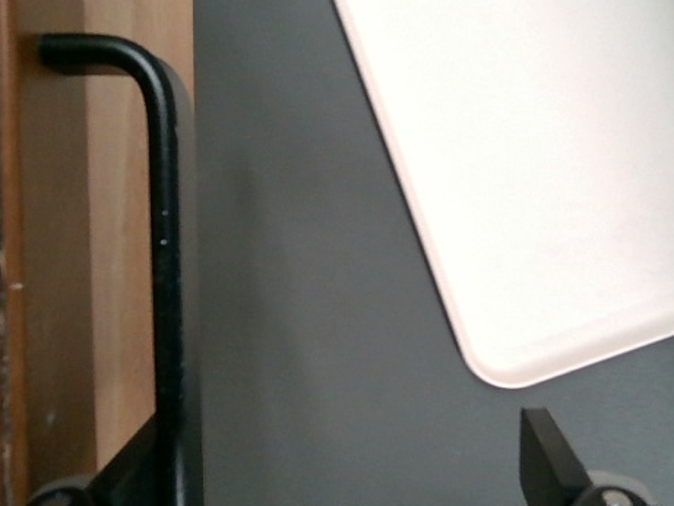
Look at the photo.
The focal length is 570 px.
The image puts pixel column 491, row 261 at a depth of 382 mm.
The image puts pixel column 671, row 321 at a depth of 370 mm.
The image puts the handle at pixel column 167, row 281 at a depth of 127 mm.
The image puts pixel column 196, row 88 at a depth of 397 mm.
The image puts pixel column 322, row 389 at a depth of 405 mm.
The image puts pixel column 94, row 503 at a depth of 106 mm.
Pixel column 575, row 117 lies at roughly 367 mm from the camera.
